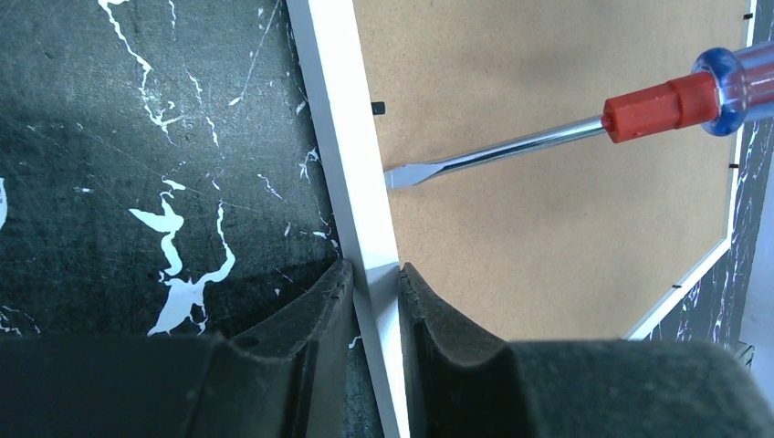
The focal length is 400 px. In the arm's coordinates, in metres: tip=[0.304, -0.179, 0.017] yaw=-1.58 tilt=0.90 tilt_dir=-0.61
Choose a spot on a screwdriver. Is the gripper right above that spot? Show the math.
Screwdriver: pixel (718, 98)
Going straight down, the gripper lands at: (373, 269)
Error right in the image ~ 0.052 m
Error up in the image ~ 0.057 m
Image right, in the arm's axes = (cos(yaw), sin(yaw)) = (cos(-1.58), sin(-1.58)) = (-0.009, -1.000)
Image up, in the arm's axes = (-sin(yaw), cos(yaw)) = (1.000, -0.009)
Move = error right * image right + error up * image up = 0.052 * (-0.009, -1.000) + 0.057 * (1.000, -0.009) = (0.057, -0.053) m
Target = tip + move = (0.304, -0.179) + (0.057, -0.053) = (0.361, -0.232) m
Length of the move = sqrt(0.057**2 + (-0.053)**2) = 0.078 m
Lined up (within 0.02 m)? 0.078 >= 0.02, so no
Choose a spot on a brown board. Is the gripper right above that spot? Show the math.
Brown board: pixel (552, 237)
Going straight down, the gripper lands at: (373, 269)
Error right in the image ~ 0.119 m
Error up in the image ~ -0.003 m
Image right, in the arm's axes = (cos(yaw), sin(yaw)) = (cos(-1.58), sin(-1.58)) = (-0.009, -1.000)
Image up, in the arm's axes = (-sin(yaw), cos(yaw)) = (1.000, -0.009)
Move = error right * image right + error up * image up = 0.119 * (-0.009, -1.000) + (-0.003) * (1.000, -0.009) = (-0.004, -0.119) m
Target = tip + move = (0.304, -0.179) + (-0.004, -0.119) = (0.300, -0.298) m
Length of the move = sqrt((-0.004)**2 + (-0.119)**2) = 0.119 m
Lined up (within 0.02 m)? 0.119 >= 0.02, so no
